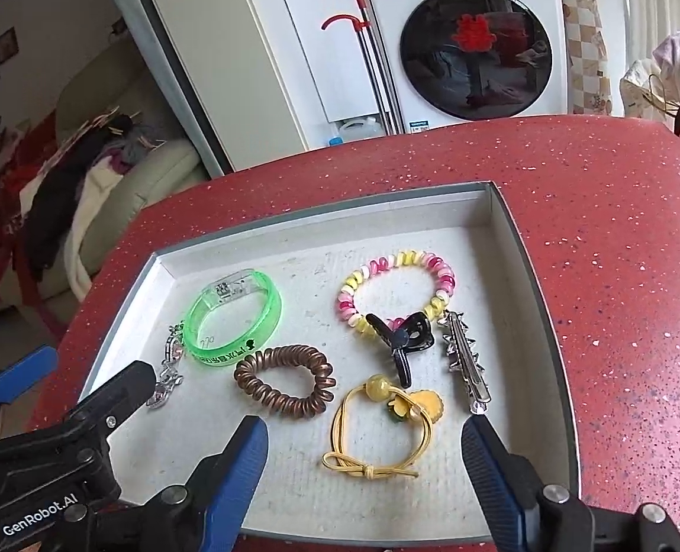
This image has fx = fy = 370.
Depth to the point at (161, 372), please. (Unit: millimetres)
about 239 millimetres
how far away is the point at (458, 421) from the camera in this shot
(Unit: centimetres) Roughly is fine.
about 16 centimetres
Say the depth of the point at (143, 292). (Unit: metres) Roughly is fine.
about 0.29 metres
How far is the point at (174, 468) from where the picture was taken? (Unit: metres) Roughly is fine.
about 0.18 metres
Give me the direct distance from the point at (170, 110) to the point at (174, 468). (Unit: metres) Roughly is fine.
about 1.34 metres
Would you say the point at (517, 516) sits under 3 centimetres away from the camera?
no
